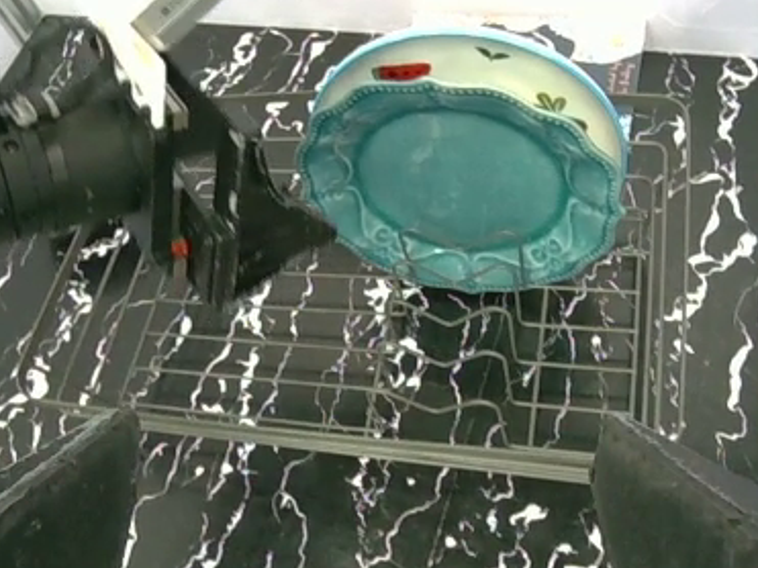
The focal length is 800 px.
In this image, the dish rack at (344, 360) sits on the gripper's left.
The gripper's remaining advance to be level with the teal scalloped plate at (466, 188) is 0.32 metres.
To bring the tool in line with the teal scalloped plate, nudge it right.
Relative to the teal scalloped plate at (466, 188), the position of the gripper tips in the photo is lower.
